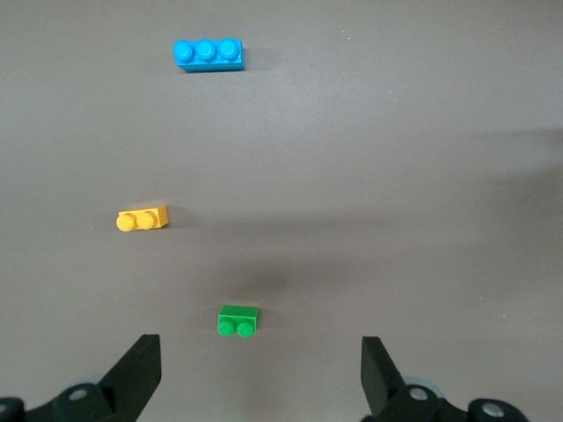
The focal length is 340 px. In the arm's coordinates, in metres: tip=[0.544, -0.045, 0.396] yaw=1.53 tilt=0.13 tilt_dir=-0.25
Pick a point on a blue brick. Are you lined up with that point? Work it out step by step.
Blue brick: at (206, 54)
Going straight down, the gripper lands at: (284, 199)
Gap right in the image: about -0.104 m
Gap up in the image: about 0.215 m
Image right, in the arm's axes = (cos(yaw), sin(yaw)) = (cos(1.53), sin(1.53)) = (0.041, 0.999)
Image up, in the arm's axes = (-sin(yaw), cos(yaw)) = (-0.999, 0.041)
Move = gap right * image right + gap up * image up = -0.104 * (0.041, 0.999) + 0.215 * (-0.999, 0.041) = (-0.219, -0.095) m
New position = tip + move = (0.544, -0.045) + (-0.219, -0.095) = (0.325, -0.140) m
Distance to move = sqrt((-0.219)^2 + (-0.095)^2) = 0.239 m
Lined up (within 0.02 m)? 0.239 >= 0.02, so no
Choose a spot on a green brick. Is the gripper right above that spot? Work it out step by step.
Green brick: at (235, 318)
Going straight down, the gripper lands at: (284, 199)
Gap right in the image: about -0.084 m
Gap up in the image: about -0.191 m
Image right, in the arm's axes = (cos(yaw), sin(yaw)) = (cos(1.53), sin(1.53)) = (0.041, 0.999)
Image up, in the arm's axes = (-sin(yaw), cos(yaw)) = (-0.999, 0.041)
Move = gap right * image right + gap up * image up = -0.084 * (0.041, 0.999) + (-0.191) * (-0.999, 0.041) = (0.187, -0.092) m
New position = tip + move = (0.544, -0.045) + (0.187, -0.092) = (0.731, -0.137) m
Distance to move = sqrt(0.187^2 + (-0.092)^2) = 0.208 m
Lined up (within 0.02 m)? 0.208 >= 0.02, so no
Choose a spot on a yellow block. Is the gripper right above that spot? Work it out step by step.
Yellow block: at (145, 219)
Going straight down, the gripper lands at: (284, 199)
Gap right in the image: about -0.210 m
Gap up in the image: about -0.018 m
Image right, in the arm's axes = (cos(yaw), sin(yaw)) = (cos(1.53), sin(1.53)) = (0.041, 0.999)
Image up, in the arm's axes = (-sin(yaw), cos(yaw)) = (-0.999, 0.041)
Move = gap right * image right + gap up * image up = -0.210 * (0.041, 0.999) + (-0.018) * (-0.999, 0.041) = (0.009, -0.211) m
New position = tip + move = (0.544, -0.045) + (0.009, -0.211) = (0.553, -0.256) m
Distance to move = sqrt(0.009^2 + (-0.211)^2) = 0.211 m
Lined up (within 0.02 m)? 0.211 >= 0.02, so no
